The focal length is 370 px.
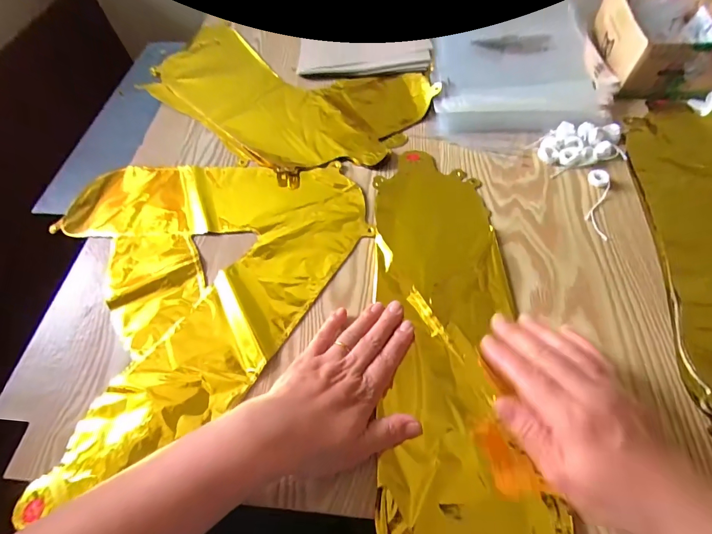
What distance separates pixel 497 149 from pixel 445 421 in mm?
339

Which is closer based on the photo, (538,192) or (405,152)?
(538,192)

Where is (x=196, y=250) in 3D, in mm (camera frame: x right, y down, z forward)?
(-176, -18, 412)

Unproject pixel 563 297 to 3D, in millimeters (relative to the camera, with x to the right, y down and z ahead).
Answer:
(198, 29, 355)

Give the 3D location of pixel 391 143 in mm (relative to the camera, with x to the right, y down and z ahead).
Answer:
(46, -160, 484)

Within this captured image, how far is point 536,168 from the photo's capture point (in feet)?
1.47

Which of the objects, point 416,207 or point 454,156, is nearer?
point 416,207

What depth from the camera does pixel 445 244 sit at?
39.2cm

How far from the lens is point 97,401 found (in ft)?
1.08

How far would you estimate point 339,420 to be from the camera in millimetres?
269

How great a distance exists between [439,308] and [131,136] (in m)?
0.60

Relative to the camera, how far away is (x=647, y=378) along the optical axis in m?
0.31

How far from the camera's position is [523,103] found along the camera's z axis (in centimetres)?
49.8

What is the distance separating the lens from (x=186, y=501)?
21.9cm

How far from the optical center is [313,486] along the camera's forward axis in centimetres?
28.2

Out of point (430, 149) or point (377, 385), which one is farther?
point (430, 149)

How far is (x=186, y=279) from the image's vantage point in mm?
390

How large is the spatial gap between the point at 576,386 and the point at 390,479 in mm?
147

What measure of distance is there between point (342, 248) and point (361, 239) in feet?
0.08

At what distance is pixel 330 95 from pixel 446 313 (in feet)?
1.23

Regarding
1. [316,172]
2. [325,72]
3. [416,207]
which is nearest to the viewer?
[416,207]

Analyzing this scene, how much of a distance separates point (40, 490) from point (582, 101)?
691mm

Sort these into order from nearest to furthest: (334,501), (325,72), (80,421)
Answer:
1. (334,501)
2. (80,421)
3. (325,72)
